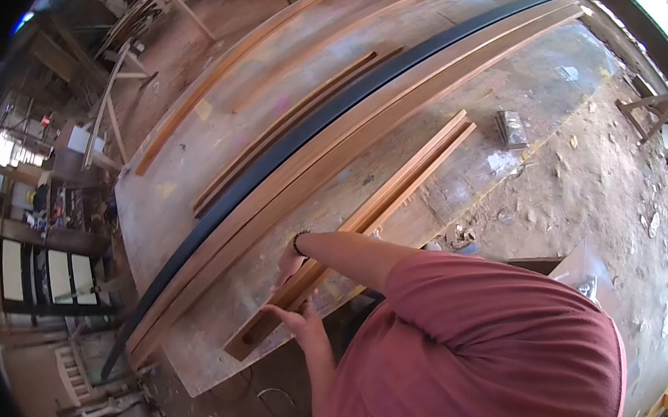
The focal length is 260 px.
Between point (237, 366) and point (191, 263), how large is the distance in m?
0.38

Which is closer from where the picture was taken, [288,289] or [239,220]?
[288,289]

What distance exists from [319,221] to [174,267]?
0.59 meters

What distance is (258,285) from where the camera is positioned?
29.97 inches

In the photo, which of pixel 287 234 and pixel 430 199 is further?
pixel 287 234

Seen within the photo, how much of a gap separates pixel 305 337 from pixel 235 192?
0.49 m

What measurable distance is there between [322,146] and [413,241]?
365 mm

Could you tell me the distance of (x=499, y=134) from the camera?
615 millimetres

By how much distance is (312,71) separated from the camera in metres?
0.83

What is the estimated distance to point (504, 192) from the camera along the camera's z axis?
128.8 cm

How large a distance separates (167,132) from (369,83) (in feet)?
2.96

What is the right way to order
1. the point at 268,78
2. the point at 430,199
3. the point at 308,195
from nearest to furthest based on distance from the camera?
the point at 430,199 → the point at 308,195 → the point at 268,78

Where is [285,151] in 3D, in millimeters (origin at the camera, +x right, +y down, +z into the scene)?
(-150, -170, 772)

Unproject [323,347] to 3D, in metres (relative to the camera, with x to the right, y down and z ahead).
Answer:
(-0.032, 0.298, 0.510)

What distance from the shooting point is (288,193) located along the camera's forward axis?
749 mm

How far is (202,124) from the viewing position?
955mm

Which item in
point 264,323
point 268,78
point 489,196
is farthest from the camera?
point 489,196

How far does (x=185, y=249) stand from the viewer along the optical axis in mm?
810

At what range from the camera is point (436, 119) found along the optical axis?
0.68 meters

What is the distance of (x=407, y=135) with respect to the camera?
698mm

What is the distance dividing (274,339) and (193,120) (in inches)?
36.08

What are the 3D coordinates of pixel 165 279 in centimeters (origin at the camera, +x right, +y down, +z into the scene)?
(-65.6, 25.8, 82.4)

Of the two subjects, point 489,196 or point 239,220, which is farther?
point 489,196
